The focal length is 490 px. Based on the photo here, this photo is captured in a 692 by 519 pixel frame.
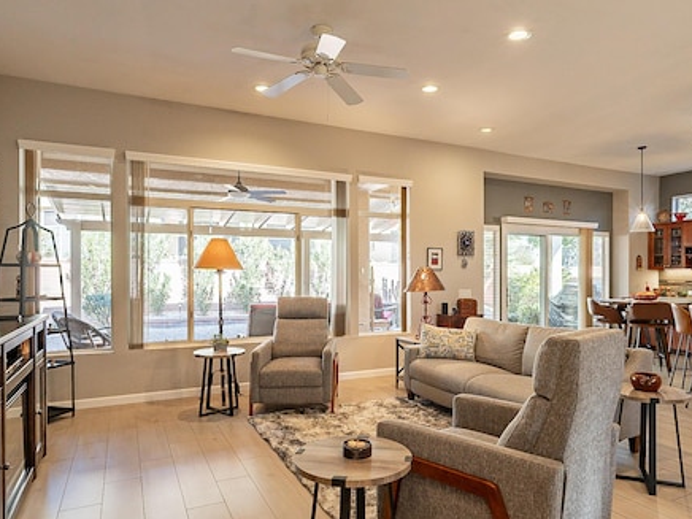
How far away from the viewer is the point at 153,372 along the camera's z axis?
16.2ft

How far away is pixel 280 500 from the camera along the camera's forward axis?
277 cm

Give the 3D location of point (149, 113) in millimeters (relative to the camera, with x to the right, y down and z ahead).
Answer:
(-1940, -1447, 5012)

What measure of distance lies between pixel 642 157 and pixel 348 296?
503 centimetres

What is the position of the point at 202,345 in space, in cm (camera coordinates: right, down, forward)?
(-150, 91, 520)

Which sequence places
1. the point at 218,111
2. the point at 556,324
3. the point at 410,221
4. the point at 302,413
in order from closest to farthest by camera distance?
the point at 302,413 → the point at 218,111 → the point at 410,221 → the point at 556,324

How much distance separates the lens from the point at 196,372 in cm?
513

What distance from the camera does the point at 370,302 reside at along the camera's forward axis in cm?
604

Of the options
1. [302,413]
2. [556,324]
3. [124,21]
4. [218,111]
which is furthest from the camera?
[556,324]

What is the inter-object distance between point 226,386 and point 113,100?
10.0ft

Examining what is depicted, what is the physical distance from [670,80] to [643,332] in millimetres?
4168

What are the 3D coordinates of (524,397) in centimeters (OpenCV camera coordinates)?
(127, 98, 335)

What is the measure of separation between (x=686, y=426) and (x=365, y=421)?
2716 millimetres

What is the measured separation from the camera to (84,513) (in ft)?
8.78

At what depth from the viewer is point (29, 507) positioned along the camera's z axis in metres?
2.75

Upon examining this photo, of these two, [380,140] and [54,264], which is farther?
[380,140]

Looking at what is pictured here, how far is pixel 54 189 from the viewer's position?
187 inches

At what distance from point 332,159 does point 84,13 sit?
114 inches

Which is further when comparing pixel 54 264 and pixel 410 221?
pixel 410 221

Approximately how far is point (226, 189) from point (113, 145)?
1.14 meters

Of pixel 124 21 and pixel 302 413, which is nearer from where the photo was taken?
pixel 124 21

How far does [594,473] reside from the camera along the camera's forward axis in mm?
1928

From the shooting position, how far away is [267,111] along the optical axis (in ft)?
17.5
